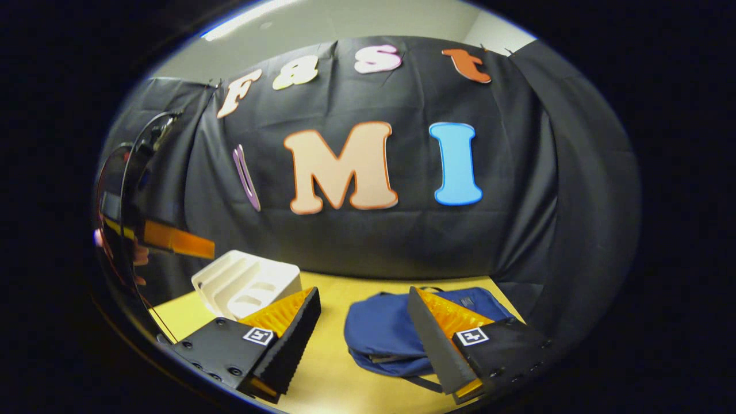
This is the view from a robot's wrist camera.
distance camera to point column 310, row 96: 520mm
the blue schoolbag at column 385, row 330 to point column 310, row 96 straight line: 836mm
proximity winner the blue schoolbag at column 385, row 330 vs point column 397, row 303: the blue schoolbag at column 385, row 330
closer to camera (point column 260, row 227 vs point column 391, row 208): point column 391, row 208
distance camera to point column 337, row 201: 588mm
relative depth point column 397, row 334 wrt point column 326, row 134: -224mm
